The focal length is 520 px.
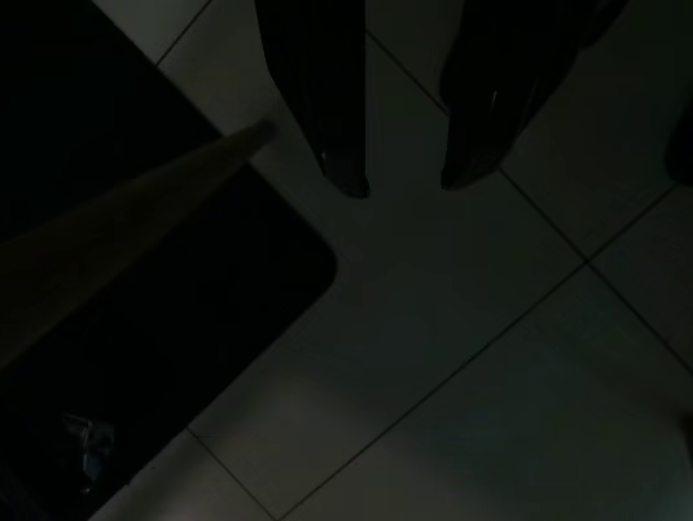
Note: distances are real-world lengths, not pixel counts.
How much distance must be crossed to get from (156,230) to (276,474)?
57.1 cm

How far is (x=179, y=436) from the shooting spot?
0.848 meters

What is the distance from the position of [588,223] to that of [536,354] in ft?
0.631

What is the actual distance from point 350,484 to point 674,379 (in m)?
0.490

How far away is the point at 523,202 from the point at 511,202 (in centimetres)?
1.7

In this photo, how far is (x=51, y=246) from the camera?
293mm

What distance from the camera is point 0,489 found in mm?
847

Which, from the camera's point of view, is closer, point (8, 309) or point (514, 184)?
point (8, 309)

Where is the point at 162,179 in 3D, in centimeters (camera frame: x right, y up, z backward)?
(-14.7, 6.5, -41.3)

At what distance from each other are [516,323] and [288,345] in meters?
0.335

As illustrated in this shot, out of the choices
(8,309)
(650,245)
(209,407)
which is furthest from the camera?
(209,407)

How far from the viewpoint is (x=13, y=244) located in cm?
28.5

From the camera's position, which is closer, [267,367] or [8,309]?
[8,309]

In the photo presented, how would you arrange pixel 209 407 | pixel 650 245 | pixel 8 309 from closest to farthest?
pixel 8 309, pixel 650 245, pixel 209 407

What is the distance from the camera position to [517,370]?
716mm

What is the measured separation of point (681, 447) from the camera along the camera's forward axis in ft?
2.247

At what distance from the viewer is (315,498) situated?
0.820 m

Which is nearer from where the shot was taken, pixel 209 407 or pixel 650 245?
pixel 650 245

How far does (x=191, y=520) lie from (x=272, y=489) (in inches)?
6.46

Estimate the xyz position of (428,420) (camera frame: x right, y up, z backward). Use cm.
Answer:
(12.1, -23.7, -76.0)

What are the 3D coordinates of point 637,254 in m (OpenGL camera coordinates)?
(0.382, 0.008, -0.656)

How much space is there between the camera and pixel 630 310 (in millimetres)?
669

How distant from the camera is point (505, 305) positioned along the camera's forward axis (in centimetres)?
70.4
